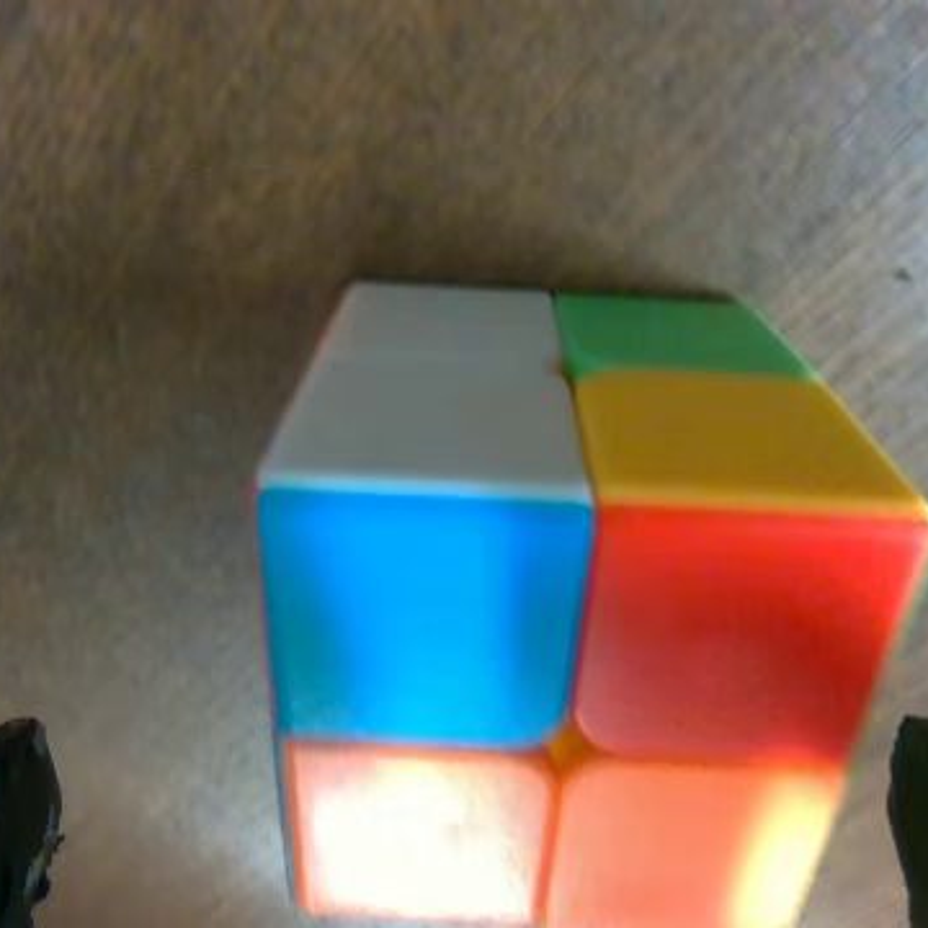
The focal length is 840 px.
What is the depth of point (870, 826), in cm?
14.6
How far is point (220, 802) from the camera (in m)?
0.149
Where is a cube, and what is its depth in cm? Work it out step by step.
Location: (594, 576)
Opposite edges: (267, 597), (901, 619)
Size in the image = sqrt((901 - 267)^2 + (619 - 597)^2) = 634 px
Actual size: about 4.8 cm
Depth = focal length * actual size / size in the image = 840 * 4.8 / 634 = 6.4 cm
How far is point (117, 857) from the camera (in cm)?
15.8
